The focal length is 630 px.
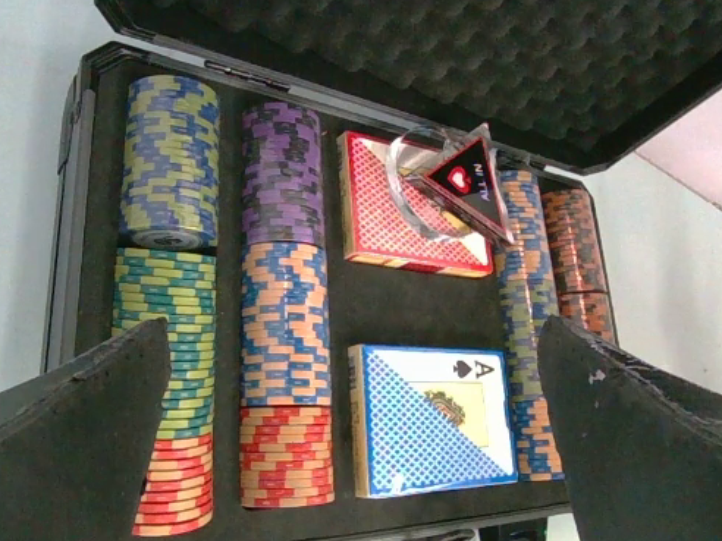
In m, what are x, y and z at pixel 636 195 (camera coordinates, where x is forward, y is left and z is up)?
(0.578, -0.253, 0.069)

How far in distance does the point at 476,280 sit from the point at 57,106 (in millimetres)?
228

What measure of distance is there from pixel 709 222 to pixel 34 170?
2.065ft

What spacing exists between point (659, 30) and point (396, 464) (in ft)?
0.898

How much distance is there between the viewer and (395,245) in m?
0.310

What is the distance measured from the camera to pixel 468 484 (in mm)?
296

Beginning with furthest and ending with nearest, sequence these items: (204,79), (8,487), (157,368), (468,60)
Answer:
(468,60), (204,79), (157,368), (8,487)

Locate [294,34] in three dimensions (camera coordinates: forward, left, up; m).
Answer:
(0.299, 0.032, 0.113)

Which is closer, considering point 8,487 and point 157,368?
point 8,487

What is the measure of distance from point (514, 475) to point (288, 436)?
5.12 inches

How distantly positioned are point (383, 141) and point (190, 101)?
10.7 centimetres

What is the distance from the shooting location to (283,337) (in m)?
0.254

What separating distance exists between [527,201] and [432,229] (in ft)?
0.258

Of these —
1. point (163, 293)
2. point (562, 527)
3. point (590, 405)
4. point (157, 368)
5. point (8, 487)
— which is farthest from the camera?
point (562, 527)

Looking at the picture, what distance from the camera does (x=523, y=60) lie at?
0.349 m

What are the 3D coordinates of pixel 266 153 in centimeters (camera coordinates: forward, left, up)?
(27.6, 4.2, 5.2)

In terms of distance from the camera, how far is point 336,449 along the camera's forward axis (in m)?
0.269

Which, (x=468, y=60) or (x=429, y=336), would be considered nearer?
(x=429, y=336)

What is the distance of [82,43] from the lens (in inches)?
12.03

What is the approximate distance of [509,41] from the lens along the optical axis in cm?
33.5

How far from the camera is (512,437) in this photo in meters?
0.321

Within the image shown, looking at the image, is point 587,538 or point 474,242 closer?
point 587,538

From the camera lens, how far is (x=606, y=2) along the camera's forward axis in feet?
1.062
